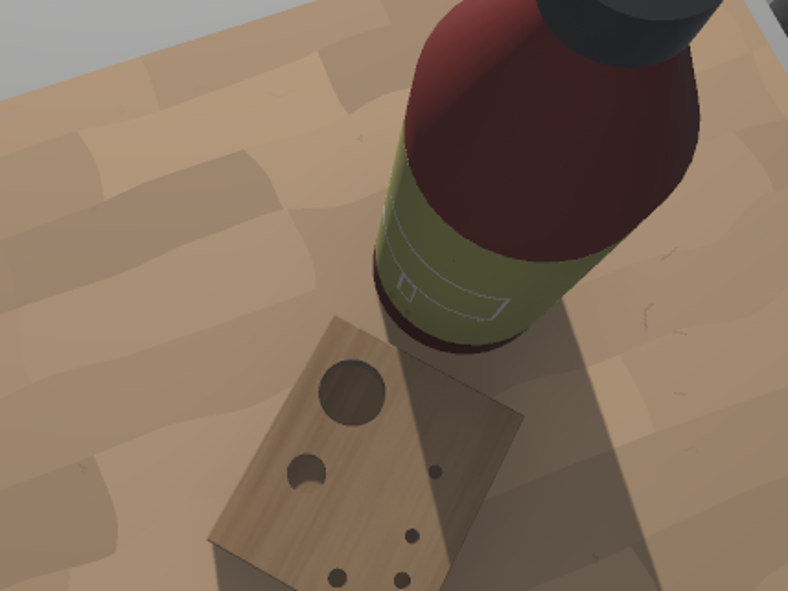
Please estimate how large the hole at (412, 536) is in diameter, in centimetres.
0.5cm
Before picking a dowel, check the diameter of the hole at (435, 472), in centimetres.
0.4cm
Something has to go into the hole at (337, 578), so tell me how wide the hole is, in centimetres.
0.6cm
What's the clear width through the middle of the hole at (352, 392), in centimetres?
2.1cm
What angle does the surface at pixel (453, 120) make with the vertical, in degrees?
29°
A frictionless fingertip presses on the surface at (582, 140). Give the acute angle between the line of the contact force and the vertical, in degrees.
61°
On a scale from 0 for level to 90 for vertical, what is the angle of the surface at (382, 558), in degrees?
0°
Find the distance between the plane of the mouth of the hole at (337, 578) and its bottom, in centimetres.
0.6cm
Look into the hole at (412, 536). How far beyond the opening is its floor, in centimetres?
0.7cm
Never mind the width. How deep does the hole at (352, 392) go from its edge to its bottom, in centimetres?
1.0cm
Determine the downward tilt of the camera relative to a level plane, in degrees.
73°
